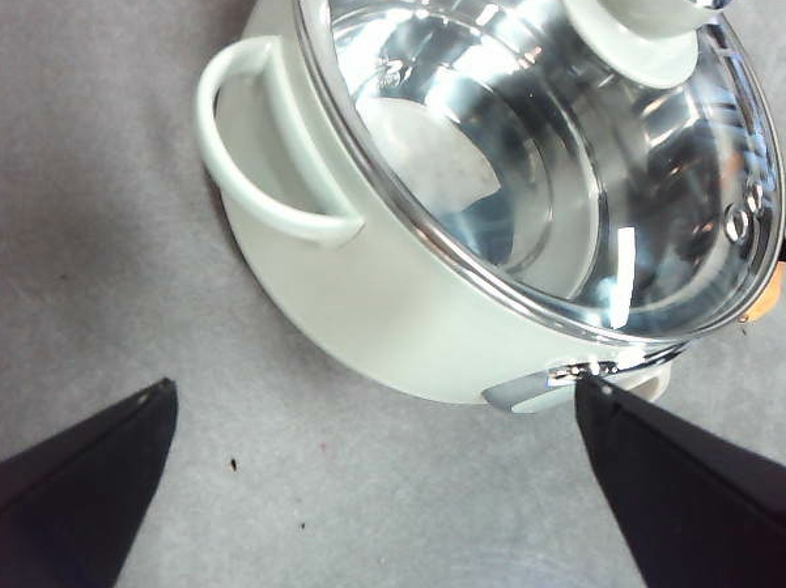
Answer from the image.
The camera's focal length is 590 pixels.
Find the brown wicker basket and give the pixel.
This image doesn't seem to have a brown wicker basket in it.

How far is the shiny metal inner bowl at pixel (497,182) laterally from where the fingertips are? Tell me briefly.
Approximately 7.7 centimeters right.

